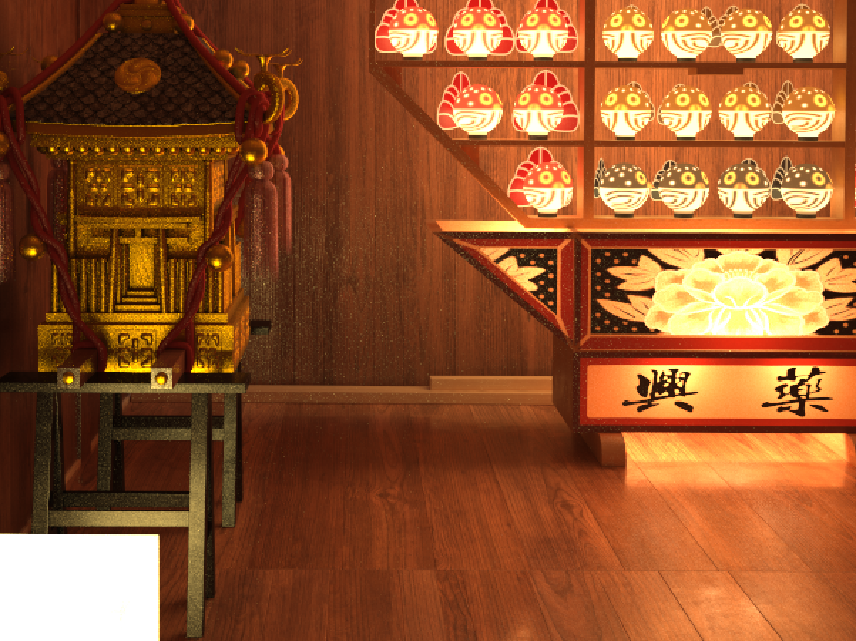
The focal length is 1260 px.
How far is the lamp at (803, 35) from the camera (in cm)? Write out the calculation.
Edges: (819, 12), (786, 52)
Real size: about 14.6 cm
Size in the image = sqrt((819 - 786)^2 + (52 - 12)^2) = 52 px
Depth = focal length * real size / size in the image = 1260 * 14.6 / 52 = 353.8 cm
